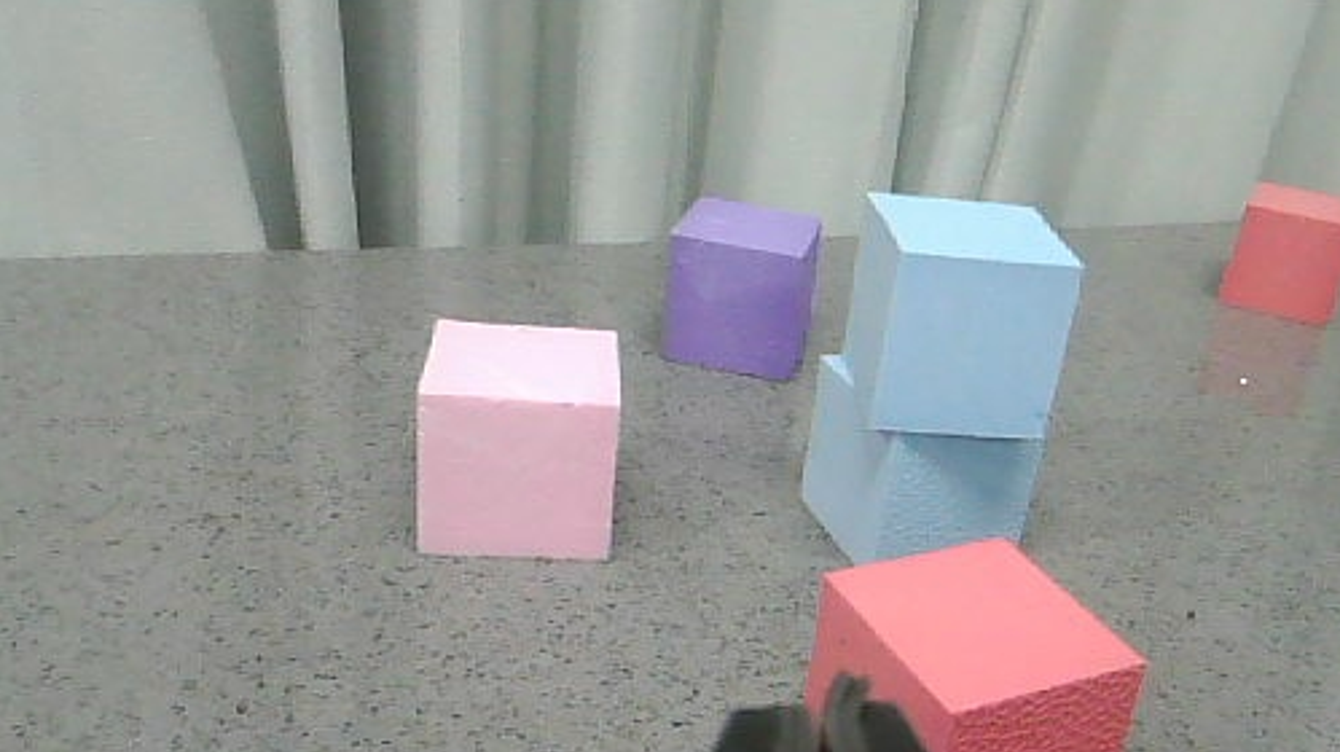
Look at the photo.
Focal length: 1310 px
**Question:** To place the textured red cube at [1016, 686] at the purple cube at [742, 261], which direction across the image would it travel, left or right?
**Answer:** Left

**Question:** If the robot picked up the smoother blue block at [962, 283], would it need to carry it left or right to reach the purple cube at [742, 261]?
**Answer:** Left

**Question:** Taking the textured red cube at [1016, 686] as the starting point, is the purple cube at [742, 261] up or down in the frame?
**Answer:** Up

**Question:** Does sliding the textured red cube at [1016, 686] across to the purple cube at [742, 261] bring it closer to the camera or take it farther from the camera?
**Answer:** Farther

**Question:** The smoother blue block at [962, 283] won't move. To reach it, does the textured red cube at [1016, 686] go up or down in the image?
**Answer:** Up

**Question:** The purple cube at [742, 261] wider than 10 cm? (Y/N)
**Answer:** N

